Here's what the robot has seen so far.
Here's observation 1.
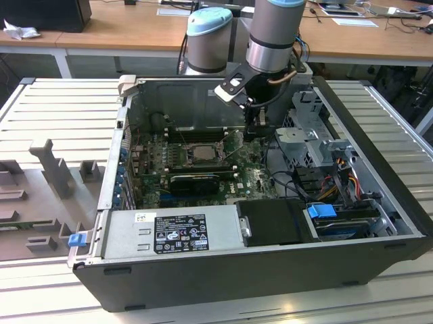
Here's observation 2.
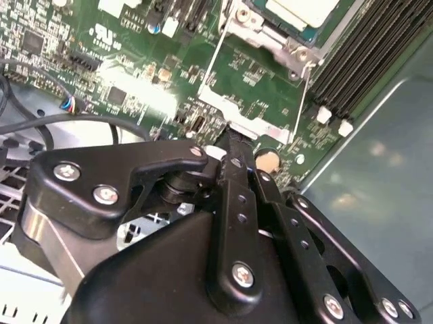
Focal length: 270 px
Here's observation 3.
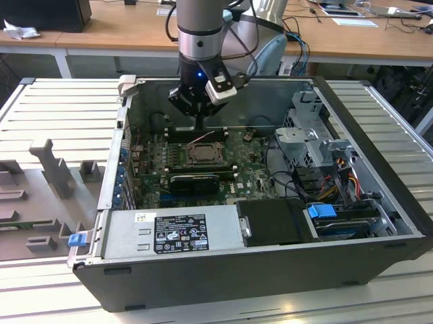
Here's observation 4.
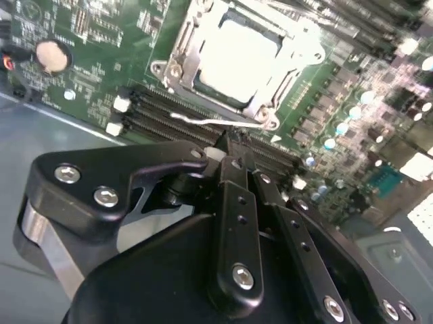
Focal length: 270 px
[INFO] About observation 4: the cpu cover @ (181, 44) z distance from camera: 17.1 centimetres
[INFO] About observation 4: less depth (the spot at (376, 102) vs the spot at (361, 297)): The spot at (361, 297)
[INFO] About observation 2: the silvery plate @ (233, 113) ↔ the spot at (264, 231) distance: 11.2 centimetres
